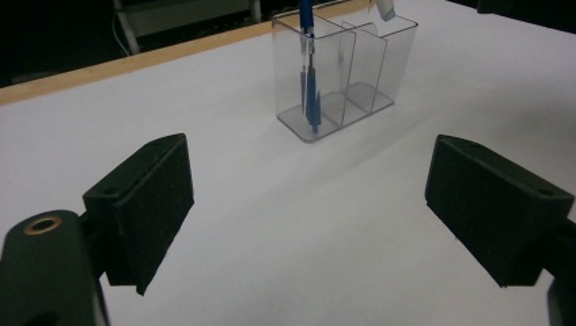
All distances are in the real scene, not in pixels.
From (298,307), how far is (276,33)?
20.9 centimetres

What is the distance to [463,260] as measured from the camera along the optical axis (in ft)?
0.657

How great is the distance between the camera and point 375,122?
0.312 meters

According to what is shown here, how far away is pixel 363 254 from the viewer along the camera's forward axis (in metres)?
0.205

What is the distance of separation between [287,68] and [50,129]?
0.853 feet

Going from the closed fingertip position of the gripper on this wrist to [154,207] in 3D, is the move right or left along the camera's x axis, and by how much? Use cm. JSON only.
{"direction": "left", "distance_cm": 4.0}

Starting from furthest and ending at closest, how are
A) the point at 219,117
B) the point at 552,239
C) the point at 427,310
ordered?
the point at 219,117, the point at 427,310, the point at 552,239

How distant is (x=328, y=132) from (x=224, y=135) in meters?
0.104

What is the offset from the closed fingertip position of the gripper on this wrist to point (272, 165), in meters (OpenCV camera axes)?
(-0.019, 0.006, 0.161)

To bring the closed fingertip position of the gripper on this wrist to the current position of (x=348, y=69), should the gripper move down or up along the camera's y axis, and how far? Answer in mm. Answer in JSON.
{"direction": "up", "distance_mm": 76}

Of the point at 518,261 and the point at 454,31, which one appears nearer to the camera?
the point at 518,261

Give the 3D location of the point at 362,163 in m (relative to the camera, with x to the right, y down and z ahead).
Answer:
(0.067, 0.000, 0.269)

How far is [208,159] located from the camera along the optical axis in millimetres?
275

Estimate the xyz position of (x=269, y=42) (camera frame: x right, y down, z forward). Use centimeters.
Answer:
(-2.9, -18.7, 45.7)

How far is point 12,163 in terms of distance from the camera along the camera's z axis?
27.3 centimetres

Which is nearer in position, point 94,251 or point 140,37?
point 94,251

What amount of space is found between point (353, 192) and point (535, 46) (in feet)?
1.406

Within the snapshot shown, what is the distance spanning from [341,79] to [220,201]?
0.480 feet

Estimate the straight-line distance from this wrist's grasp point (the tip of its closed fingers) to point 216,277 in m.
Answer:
0.129

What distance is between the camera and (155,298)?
0.606 ft

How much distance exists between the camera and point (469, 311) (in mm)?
177

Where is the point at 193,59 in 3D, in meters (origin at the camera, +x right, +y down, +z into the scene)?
(-0.136, -0.150, 0.423)

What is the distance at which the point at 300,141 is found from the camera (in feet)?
0.955

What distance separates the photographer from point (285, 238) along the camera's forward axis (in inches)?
8.45

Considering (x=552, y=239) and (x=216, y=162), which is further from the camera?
(x=216, y=162)

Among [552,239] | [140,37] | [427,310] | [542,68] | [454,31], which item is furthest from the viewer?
[140,37]

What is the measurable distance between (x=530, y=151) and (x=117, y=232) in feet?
1.128
